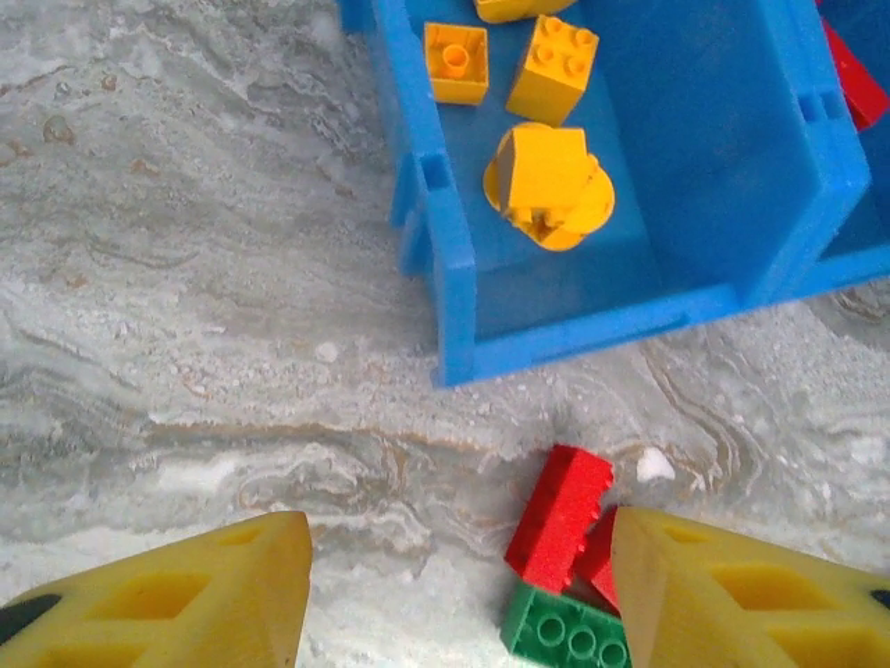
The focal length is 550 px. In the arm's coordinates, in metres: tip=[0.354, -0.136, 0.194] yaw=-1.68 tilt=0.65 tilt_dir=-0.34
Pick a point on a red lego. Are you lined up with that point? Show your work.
Red lego: pixel (559, 517)
Where the gripper would land, going straight down: (396, 471)
Gap right in the picture ~ 0.071 m
Gap up in the picture ~ -0.018 m
Picture right, in the arm's axes = (cos(yaw), sin(yaw)) = (cos(-1.68), sin(-1.68)) = (-0.109, -0.994)
Picture up, in the arm's axes = (-sin(yaw), cos(yaw)) = (0.994, -0.109)
Move = gap right * picture right + gap up * picture up = 0.071 * (-0.109, -0.994) + (-0.018) * (0.994, -0.109) = (-0.026, -0.069) m
New position = tip + move = (0.354, -0.136) + (-0.026, -0.069) = (0.328, -0.205) m
Distance to move = sqrt((-0.026)**2 + (-0.069)**2) = 0.074 m
Lined up (within 0.02 m)? 0.074 >= 0.02, so no
